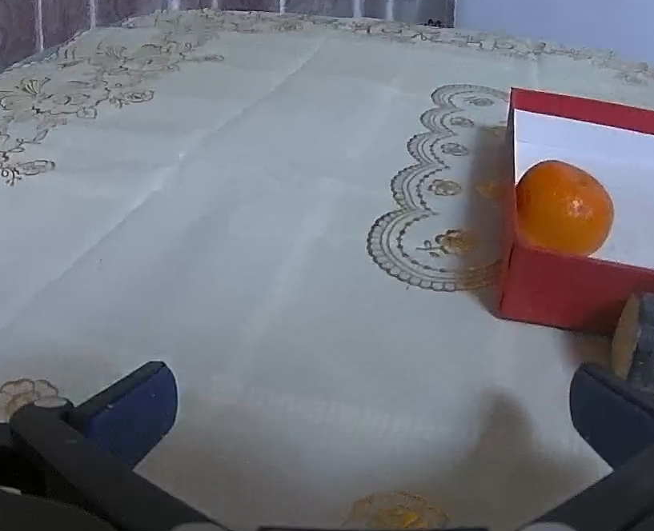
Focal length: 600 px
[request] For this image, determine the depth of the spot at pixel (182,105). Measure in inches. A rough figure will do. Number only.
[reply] 16
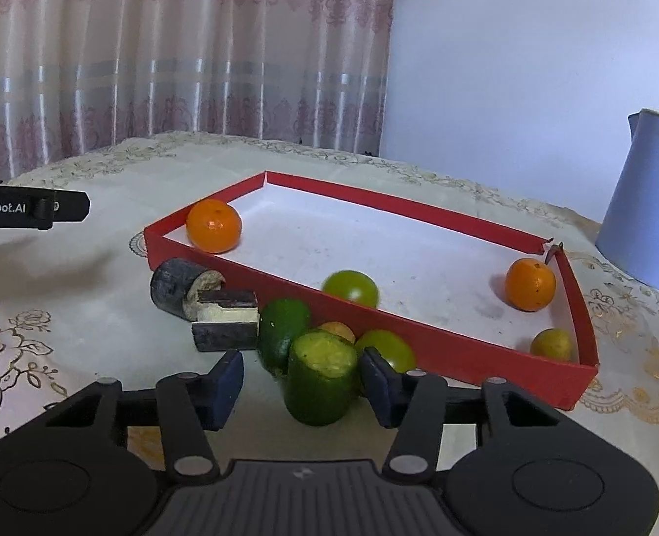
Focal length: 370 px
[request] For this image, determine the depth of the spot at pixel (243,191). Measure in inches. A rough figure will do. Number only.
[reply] 14
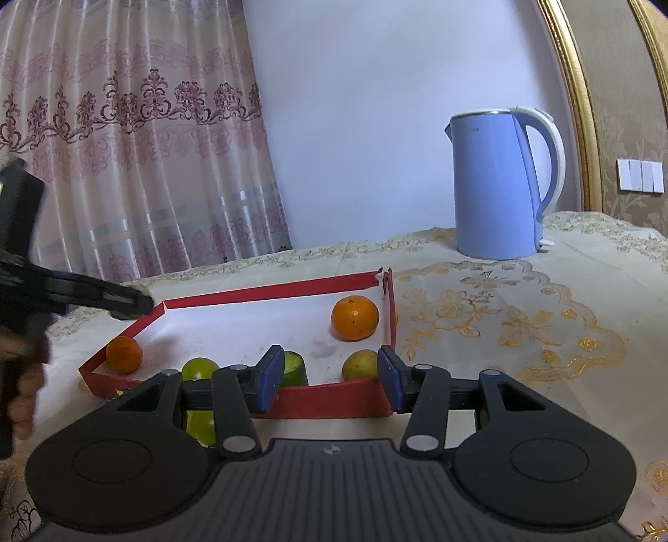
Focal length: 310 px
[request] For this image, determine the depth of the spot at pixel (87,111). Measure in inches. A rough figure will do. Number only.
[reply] 28
